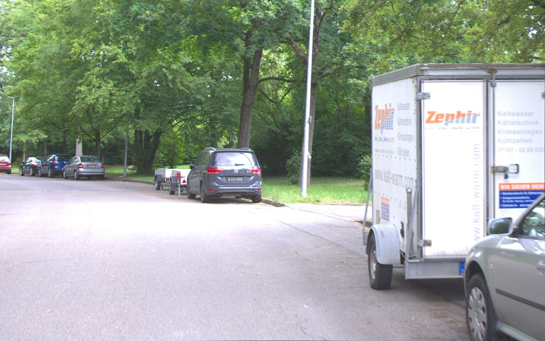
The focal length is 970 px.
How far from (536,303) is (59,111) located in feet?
197

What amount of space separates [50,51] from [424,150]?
163ft

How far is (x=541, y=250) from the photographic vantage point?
6240 mm

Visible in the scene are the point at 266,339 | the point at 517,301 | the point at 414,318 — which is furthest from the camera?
the point at 414,318

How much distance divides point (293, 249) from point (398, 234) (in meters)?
4.22

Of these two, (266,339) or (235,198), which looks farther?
(235,198)

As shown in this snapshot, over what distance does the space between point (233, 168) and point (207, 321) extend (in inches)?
769

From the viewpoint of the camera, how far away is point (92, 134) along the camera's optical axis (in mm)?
76086

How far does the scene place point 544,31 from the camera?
16.6 metres

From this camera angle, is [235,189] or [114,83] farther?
[114,83]

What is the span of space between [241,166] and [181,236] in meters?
11.9

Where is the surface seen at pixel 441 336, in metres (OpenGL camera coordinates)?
(1.43, -1.41, -8.15)

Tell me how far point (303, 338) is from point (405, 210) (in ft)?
9.68

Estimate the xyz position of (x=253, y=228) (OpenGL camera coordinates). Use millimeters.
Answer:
(-314, -1134, -18196)

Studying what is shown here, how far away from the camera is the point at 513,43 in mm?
18644

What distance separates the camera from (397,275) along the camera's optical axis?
10.2m

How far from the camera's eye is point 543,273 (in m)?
6.03

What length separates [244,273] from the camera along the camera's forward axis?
38.7ft

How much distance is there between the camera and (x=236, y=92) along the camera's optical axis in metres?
53.7

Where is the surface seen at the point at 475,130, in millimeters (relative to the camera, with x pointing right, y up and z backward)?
(1988, 358, -9436)

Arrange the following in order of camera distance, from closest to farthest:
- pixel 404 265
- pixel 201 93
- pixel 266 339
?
pixel 266 339 → pixel 404 265 → pixel 201 93

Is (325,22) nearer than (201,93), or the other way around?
(325,22)

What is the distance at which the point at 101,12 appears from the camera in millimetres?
55941
